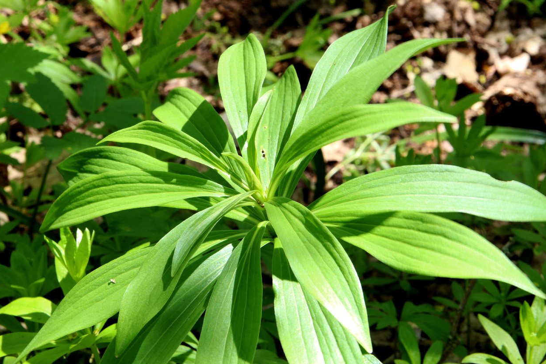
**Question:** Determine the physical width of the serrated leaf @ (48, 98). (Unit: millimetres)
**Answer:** Roughly 21 millimetres.

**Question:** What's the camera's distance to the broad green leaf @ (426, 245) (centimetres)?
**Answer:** Around 28.2 centimetres.

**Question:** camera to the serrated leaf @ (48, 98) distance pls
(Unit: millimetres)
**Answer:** The serrated leaf @ (48, 98) sits about 463 millimetres away.

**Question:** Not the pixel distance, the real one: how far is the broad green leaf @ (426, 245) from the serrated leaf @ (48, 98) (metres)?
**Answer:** Estimated: 0.336 metres.

